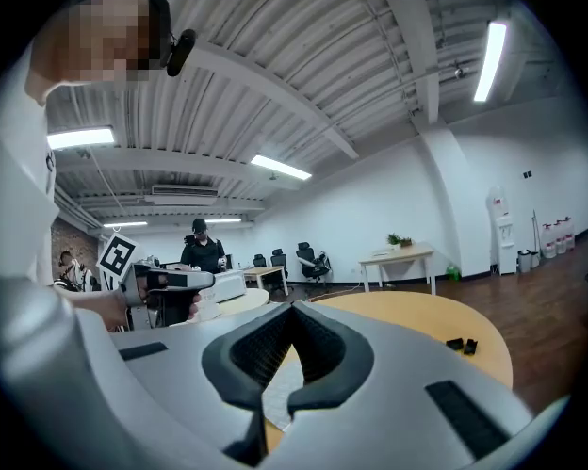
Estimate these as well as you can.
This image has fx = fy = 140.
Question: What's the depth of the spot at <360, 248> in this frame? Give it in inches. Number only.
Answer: 114.5

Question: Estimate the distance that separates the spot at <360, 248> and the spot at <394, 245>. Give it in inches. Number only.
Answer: 32.5

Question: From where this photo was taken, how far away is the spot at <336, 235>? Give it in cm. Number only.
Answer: 328.0

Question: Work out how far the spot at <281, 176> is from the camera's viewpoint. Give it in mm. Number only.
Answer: 3367

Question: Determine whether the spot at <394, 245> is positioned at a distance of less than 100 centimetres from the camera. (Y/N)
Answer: N.

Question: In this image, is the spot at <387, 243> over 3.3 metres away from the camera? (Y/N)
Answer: N.

